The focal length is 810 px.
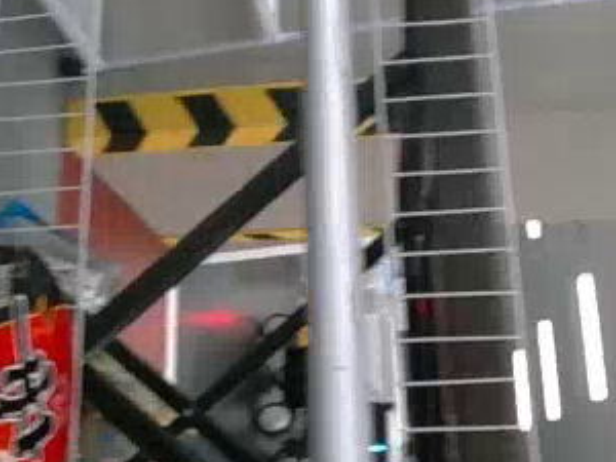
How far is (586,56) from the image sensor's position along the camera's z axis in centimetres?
162.7

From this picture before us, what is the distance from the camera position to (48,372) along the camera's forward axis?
1.357 feet

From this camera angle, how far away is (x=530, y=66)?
163.8 cm

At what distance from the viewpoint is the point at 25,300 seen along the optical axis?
39.9 cm

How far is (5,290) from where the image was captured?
1.248 feet

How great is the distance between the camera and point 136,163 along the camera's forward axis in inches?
72.53
